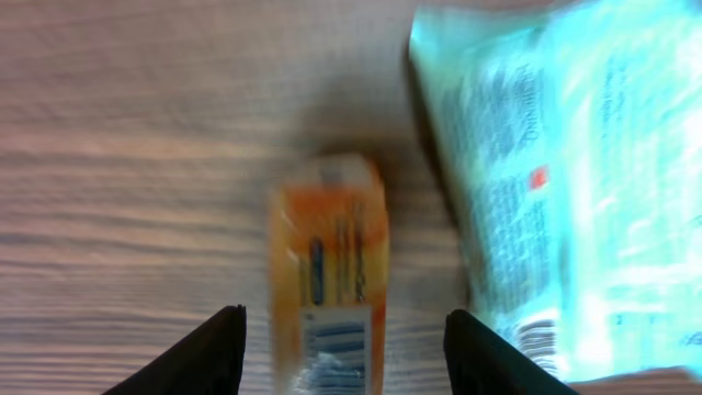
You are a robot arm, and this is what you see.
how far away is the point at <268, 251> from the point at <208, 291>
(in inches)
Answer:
~1.1 in
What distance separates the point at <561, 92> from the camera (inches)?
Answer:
~3.5 in
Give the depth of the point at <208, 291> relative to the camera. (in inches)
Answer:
~5.2 in
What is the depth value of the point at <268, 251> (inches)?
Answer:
~5.1 in
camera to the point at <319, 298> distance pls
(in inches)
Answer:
~3.3 in
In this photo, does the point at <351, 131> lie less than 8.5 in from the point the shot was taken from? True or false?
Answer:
true
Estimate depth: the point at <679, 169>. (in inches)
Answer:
~3.6 in
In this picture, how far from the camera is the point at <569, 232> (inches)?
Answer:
~3.9 in
